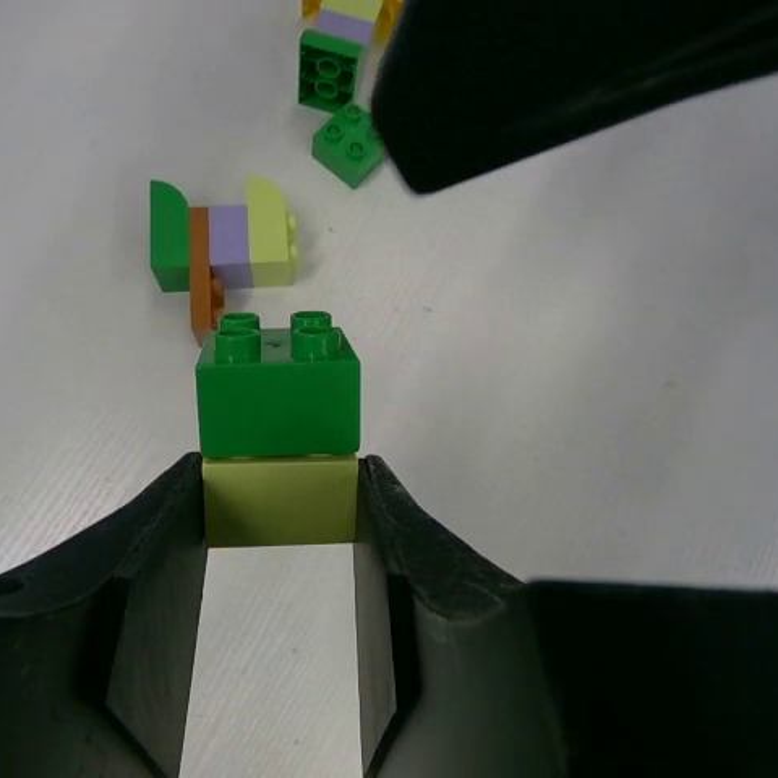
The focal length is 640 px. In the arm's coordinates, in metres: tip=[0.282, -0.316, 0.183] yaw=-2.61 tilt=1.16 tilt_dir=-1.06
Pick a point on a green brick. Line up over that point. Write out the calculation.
Green brick: at (279, 389)
Where the gripper would land: (276, 471)
Error right in the image: about 0.001 m
Error up in the image: about 0.009 m
Image right, in the arm's axes = (cos(yaw), sin(yaw)) = (cos(-2.61), sin(-2.61)) = (-0.862, -0.507)
Image up, in the arm's axes = (-sin(yaw), cos(yaw)) = (0.507, -0.862)
Move = error right * image right + error up * image up = 0.001 * (-0.862, -0.507) + 0.009 * (0.507, -0.862) = (0.004, -0.008) m
New position = tip + move = (0.282, -0.316) + (0.004, -0.008) = (0.286, -0.324) m
Distance to move = sqrt(0.004^2 + (-0.008)^2) = 0.009 m
Lined up already (within 0.02 m)? 0.009 < 0.02, so yes
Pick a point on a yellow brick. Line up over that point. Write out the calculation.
Yellow brick: at (297, 501)
Where the gripper would land: (276, 471)
Error right in the image: about 0.005 m
Error up in the image: about -0.010 m
Image right, in the arm's axes = (cos(yaw), sin(yaw)) = (cos(-2.61), sin(-2.61)) = (-0.862, -0.507)
Image up, in the arm's axes = (-sin(yaw), cos(yaw)) = (0.507, -0.862)
Move = error right * image right + error up * image up = 0.005 * (-0.862, -0.507) + (-0.010) * (0.507, -0.862) = (-0.009, 0.006) m
New position = tip + move = (0.282, -0.316) + (-0.009, 0.006) = (0.273, -0.310) m
Distance to move = sqrt((-0.009)^2 + 0.006^2) = 0.011 m
Lined up already (within 0.02 m)? 0.011 < 0.02, so yes
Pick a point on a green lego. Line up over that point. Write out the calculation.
Green lego: at (347, 145)
Where the gripper would land: (276, 471)
Error right in the image: about 0.035 m
Error up in the image: about 0.193 m
Image right, in the arm's axes = (cos(yaw), sin(yaw)) = (cos(-2.61), sin(-2.61)) = (-0.862, -0.507)
Image up, in the arm's axes = (-sin(yaw), cos(yaw)) = (0.507, -0.862)
Move = error right * image right + error up * image up = 0.035 * (-0.862, -0.507) + 0.193 * (0.507, -0.862) = (0.068, -0.184) m
New position = tip + move = (0.282, -0.316) + (0.068, -0.184) = (0.350, -0.500) m
Distance to move = sqrt(0.068^2 + (-0.184)^2) = 0.196 m
Lined up already (within 0.02 m)? 0.196 >= 0.02, so no
